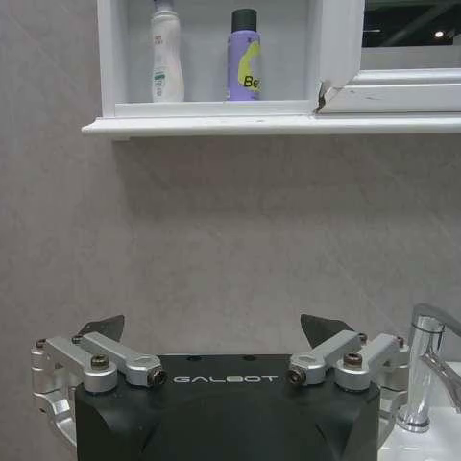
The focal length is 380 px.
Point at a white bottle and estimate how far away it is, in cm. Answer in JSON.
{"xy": [164, 52], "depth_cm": 51.0}
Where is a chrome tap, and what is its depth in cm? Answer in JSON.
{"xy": [432, 370], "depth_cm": 51.3}
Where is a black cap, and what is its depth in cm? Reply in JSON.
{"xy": [244, 20], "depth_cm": 49.6}
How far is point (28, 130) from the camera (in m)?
0.620
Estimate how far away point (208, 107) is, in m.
0.490
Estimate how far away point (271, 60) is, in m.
0.565
